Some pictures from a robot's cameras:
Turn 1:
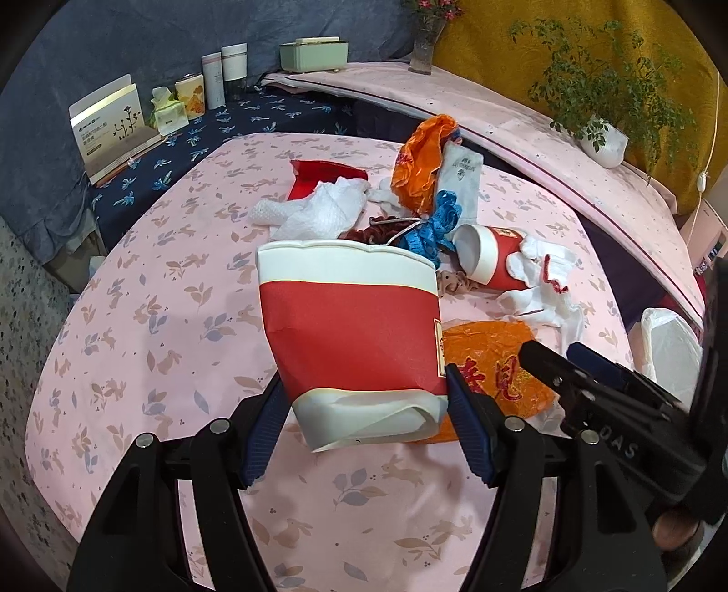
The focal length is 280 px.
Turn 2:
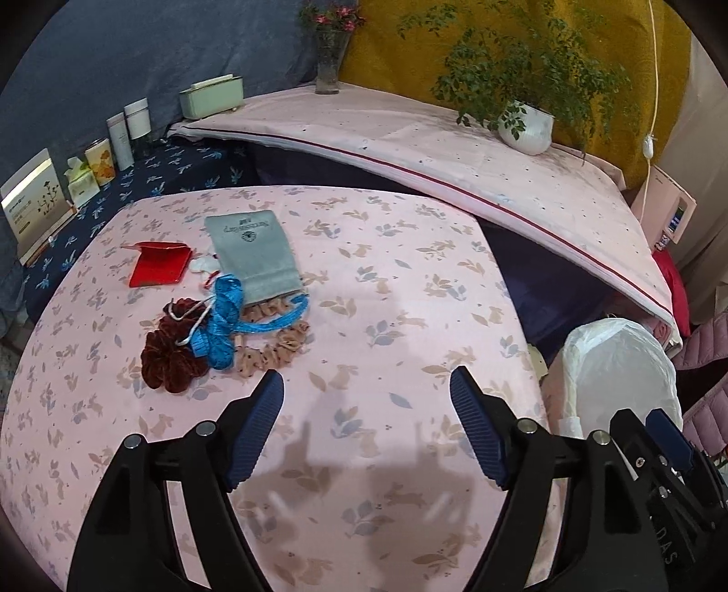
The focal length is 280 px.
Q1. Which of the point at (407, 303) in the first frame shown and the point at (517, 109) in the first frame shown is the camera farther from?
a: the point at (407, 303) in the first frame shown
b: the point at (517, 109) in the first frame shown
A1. b

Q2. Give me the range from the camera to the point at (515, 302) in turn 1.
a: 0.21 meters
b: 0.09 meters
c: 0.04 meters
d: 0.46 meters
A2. a

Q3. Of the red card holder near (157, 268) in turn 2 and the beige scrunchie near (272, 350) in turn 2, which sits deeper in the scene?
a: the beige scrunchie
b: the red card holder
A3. b

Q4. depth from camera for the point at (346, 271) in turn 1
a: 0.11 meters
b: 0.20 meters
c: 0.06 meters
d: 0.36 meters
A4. a

